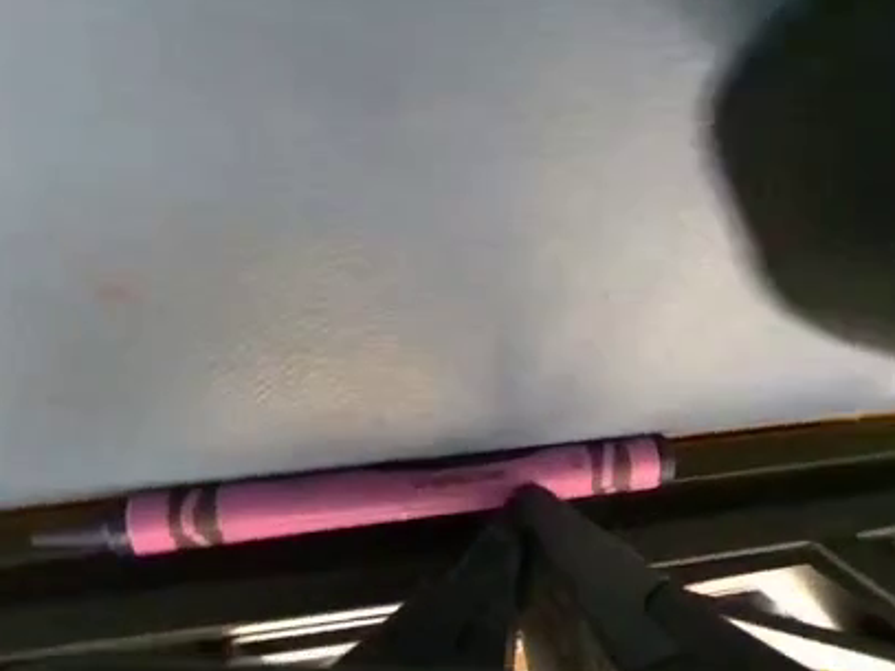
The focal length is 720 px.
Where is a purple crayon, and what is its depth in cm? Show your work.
Position in the image: (201, 515)
Edge pixels: (35, 538), (670, 454)
Size in the image = √((670 - 35)² + (538 - 454)²) = 641 px
Actual size ≈ 9.1 cm
Distance from the camera = focal length × actual size / size in the image = 720 × 9.1 / 641 = 10.2 cm
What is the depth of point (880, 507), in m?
0.117
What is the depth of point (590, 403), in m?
0.102
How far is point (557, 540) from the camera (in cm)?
8.4
